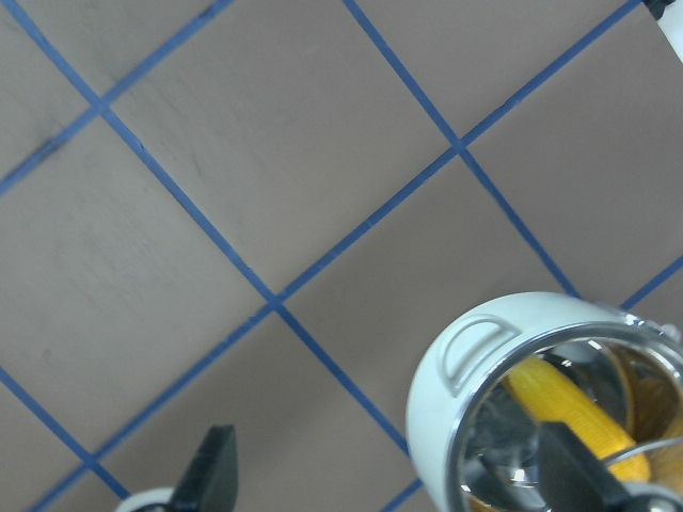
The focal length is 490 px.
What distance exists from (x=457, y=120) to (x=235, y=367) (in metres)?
0.326

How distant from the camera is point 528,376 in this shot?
42.7 cm

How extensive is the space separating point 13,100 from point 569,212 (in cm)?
54.0

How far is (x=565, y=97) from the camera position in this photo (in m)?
0.492

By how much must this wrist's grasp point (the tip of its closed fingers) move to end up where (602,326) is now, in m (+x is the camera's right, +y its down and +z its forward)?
(0.184, -0.003, 0.217)

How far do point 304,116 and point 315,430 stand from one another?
1.018 feet

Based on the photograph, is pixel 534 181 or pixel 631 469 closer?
pixel 631 469

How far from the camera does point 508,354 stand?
36.9cm

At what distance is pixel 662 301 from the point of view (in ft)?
1.716

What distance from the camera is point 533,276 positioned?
506mm

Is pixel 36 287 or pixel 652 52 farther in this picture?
pixel 652 52

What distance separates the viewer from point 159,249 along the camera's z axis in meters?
0.467

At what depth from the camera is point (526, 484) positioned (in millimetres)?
478

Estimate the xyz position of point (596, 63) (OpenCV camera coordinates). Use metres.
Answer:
(0.249, -0.192, 0.492)

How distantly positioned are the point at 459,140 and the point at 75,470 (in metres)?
0.495

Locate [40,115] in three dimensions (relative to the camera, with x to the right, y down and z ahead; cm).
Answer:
(-27.7, -12.7, 44.5)

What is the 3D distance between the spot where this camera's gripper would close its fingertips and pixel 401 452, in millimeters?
381

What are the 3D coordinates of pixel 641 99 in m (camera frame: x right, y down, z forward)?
(0.300, -0.158, 0.500)

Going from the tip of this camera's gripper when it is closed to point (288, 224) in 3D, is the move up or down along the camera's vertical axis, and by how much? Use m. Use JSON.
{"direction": "up", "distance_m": 0.088}

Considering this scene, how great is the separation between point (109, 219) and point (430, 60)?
0.340m

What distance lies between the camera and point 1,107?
44.1cm

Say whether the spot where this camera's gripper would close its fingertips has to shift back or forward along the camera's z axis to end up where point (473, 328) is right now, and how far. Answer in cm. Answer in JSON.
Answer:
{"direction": "forward", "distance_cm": 24.0}

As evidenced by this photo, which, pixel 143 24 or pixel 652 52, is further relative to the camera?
pixel 652 52

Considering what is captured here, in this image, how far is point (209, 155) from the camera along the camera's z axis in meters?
0.463

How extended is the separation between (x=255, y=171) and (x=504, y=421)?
0.337 metres
